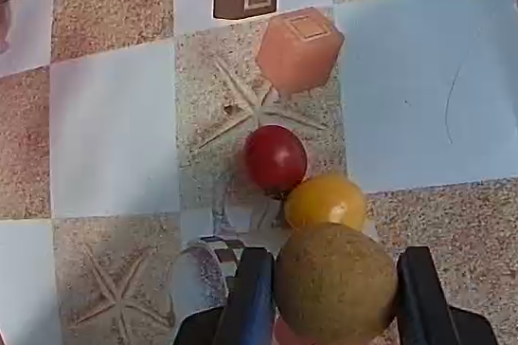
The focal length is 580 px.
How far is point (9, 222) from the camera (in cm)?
22.9
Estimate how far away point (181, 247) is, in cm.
20.5
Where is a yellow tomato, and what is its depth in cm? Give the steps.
Position in the image: (328, 198)
Endpoints: (286, 200), (365, 201)
Size in pixels = √((365 - 286)² + (201 - 200)²) = 79 px
Actual size ≈ 2.4 cm
Depth = focal length · actual size / size in pixels = 580 · 2.4 / 79 = 17.6 cm
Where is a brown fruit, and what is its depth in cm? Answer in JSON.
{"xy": [333, 279], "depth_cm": 11.0}
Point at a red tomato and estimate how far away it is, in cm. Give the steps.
Position in the image: (276, 159)
Endpoints: (251, 135), (299, 182)
Size in pixels = √((299 - 251)² + (182 - 135)²) = 67 px
Actual size ≈ 2.1 cm
Depth = focal length · actual size / size in pixels = 580 · 2.1 / 67 = 18.2 cm
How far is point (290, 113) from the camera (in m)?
0.202
